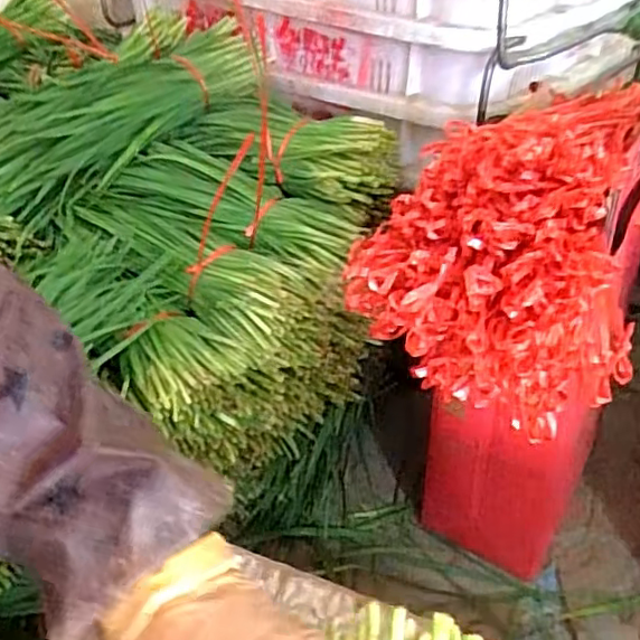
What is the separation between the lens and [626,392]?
1029 millimetres

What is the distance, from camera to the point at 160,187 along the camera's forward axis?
65.1 cm

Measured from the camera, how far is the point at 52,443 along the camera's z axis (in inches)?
10.75

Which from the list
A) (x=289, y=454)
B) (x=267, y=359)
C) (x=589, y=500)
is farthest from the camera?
(x=589, y=500)

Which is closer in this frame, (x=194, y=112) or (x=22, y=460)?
(x=22, y=460)

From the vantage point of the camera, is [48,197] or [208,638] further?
[48,197]

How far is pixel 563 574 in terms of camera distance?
0.75 m

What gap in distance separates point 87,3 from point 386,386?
730 mm

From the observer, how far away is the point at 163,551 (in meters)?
0.26

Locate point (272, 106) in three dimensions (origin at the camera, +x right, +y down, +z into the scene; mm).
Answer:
(-53, -232, 714)

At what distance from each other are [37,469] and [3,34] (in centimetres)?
86.5

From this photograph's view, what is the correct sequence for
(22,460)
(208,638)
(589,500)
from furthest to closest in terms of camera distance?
(589,500), (22,460), (208,638)

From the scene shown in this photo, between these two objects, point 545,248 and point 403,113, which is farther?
point 403,113

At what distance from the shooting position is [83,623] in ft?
0.83

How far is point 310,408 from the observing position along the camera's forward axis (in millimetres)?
677

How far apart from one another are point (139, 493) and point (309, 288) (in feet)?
1.12

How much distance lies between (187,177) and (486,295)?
34.6 centimetres

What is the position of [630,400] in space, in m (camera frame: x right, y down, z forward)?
(0.462, 0.118, 1.022)

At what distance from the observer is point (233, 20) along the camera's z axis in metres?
0.78

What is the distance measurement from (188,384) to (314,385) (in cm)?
15.7

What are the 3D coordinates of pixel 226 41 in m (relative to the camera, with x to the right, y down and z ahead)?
(-0.110, -0.324, 0.759)

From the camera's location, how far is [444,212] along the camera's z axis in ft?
1.55

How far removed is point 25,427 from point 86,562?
62mm
